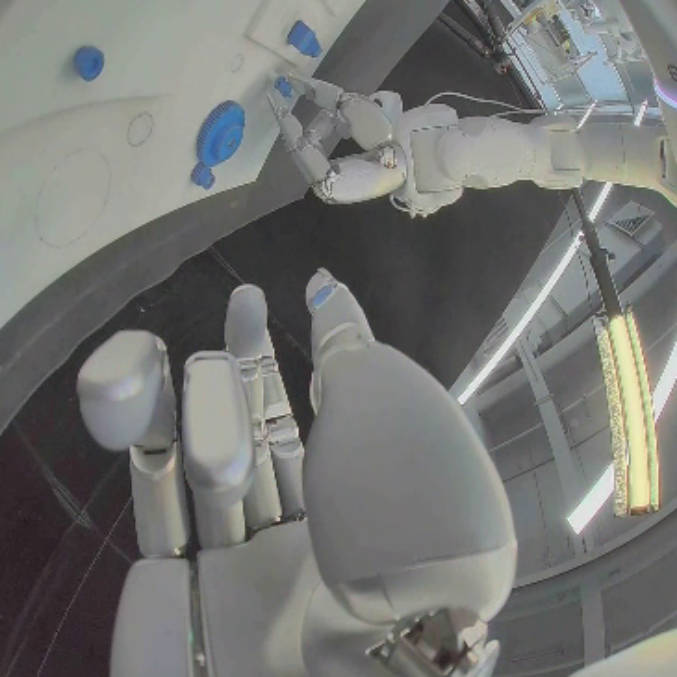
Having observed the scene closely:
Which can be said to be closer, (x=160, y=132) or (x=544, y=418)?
(x=160, y=132)

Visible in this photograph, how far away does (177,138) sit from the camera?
0.172 meters

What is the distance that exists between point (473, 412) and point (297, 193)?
2995 mm

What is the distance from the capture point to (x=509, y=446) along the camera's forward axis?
7.832ft

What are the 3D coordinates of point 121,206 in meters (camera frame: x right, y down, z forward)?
(-0.187, -0.098, 0.158)

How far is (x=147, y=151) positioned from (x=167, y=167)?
3.8 centimetres

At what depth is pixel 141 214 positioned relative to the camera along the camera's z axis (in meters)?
0.191

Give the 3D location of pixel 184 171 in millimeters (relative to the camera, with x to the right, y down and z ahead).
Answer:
(-158, -145, 213)

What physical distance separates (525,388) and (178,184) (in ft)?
10.726

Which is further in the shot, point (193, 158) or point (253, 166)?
point (253, 166)

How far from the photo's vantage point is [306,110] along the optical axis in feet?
1.176

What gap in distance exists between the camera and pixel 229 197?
351 mm

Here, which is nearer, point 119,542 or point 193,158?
point 193,158

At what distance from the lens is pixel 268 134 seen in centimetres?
31.6

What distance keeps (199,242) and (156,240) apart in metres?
0.113

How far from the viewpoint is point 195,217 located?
0.299 metres

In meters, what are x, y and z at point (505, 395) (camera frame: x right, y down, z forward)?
(1.981, 0.501, 2.548)

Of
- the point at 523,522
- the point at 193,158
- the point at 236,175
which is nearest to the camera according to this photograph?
the point at 193,158

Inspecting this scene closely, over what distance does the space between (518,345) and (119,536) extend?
3551 millimetres

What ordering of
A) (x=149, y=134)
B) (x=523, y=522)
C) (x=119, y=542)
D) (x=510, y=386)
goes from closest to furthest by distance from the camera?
(x=149, y=134) < (x=119, y=542) < (x=523, y=522) < (x=510, y=386)

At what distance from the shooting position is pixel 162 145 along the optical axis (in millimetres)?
161

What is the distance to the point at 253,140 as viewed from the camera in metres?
0.295

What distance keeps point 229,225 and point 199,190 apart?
0.159 metres
